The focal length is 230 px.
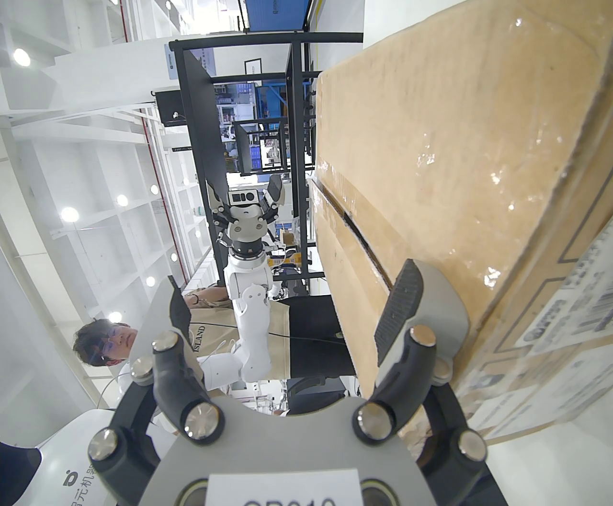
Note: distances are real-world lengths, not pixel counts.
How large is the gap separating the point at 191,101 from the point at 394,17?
60.2 cm

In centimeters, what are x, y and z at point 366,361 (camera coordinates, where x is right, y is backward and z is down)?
(5.1, -17.9, 8.2)

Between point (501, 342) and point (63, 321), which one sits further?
point (63, 321)

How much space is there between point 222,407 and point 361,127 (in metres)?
0.16

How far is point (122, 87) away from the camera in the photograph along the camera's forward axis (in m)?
3.08

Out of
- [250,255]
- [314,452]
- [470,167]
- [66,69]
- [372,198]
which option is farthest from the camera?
[66,69]

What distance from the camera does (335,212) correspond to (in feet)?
0.74

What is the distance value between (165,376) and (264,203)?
1.217 feet

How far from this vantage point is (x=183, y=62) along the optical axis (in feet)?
2.11

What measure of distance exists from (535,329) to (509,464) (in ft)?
0.90

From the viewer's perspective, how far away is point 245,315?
1.656ft

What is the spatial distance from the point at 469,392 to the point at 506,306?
0.156ft

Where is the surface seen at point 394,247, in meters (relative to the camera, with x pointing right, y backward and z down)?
(0.049, -0.120, -0.003)

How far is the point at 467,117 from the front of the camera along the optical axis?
2.99 inches

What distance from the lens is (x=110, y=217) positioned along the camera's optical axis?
4.20 metres

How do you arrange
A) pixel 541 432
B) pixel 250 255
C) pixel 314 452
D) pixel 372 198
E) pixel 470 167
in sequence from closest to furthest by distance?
pixel 314 452, pixel 470 167, pixel 372 198, pixel 541 432, pixel 250 255

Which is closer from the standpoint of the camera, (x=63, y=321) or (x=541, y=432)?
(x=541, y=432)

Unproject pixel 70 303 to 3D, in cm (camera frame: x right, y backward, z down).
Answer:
(-326.7, -320.9, 68.3)

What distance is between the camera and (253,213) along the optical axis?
16.10 inches

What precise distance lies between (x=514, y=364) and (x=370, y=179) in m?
0.11

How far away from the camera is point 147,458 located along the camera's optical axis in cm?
6.1

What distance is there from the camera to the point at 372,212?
0.14 metres
